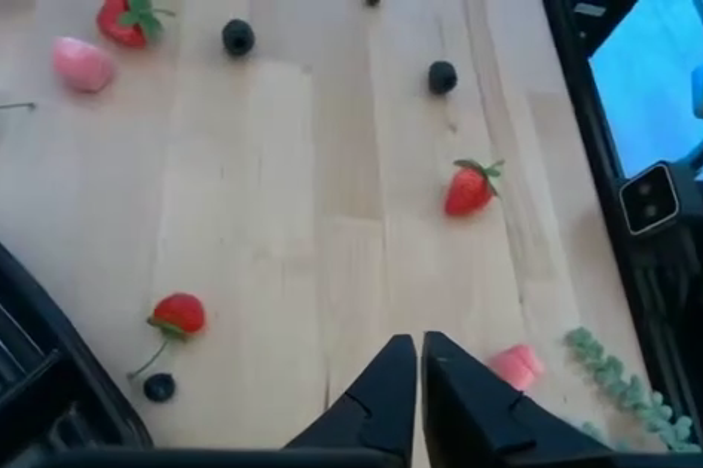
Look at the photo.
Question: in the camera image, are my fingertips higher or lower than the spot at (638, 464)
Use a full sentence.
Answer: The fingertips are higher in the camera image.

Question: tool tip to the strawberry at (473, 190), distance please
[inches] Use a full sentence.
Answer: Distance from the claw tips to the strawberry at (473, 190) is estimated at 9.7in.

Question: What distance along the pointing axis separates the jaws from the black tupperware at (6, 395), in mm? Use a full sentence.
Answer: The approach depth from the fingertips to the black tupperware at (6, 395) is about 81mm.

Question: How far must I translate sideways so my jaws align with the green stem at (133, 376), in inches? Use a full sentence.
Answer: The off-center distance of the green stem at (133, 376) from the gripper centerline is 5.5in left.

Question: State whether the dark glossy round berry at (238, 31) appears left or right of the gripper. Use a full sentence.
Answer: In this image, the dark glossy round berry at (238, 31) sits on the gripper's left.

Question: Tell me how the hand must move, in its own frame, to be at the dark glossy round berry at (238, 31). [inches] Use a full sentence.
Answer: In the gripper's own frame, the offset from the fingertips to the dark glossy round berry at (238, 31) is 4.2in left, 3.9in up and 11.1in forward.

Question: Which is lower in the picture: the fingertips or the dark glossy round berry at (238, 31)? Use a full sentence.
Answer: In the picture, the fingertips appear lower than the dark glossy round berry at (238, 31).

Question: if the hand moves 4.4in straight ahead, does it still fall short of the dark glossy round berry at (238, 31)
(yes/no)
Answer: Yes.

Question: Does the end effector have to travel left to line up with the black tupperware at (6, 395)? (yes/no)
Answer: Yes.

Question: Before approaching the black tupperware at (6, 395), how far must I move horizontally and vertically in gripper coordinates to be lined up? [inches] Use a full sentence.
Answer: The in-plane displacement from the gripper axis to the black tupperware at (6, 395) amounts to 6.7in left and 2.6in down.

